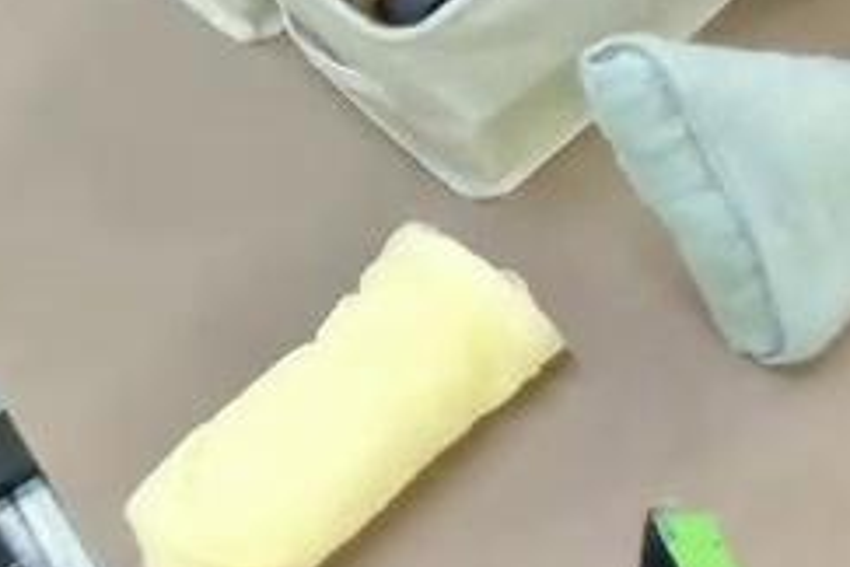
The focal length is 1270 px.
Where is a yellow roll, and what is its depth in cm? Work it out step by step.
Pixel: (341, 418)
Edge pixels: (276, 362), (397, 498)
Size in the image = √((397 − 276)² + (498 − 362)²) = 182 px
Real size ≈ 8.7 cm
Depth = focal length × real size / size in the image = 1270 × 8.7 / 182 = 60.7 cm
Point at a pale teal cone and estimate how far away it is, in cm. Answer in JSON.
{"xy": [778, 183], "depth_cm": 50.0}
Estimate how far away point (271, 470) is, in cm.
57.8
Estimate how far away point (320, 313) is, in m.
0.705
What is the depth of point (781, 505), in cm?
53.9
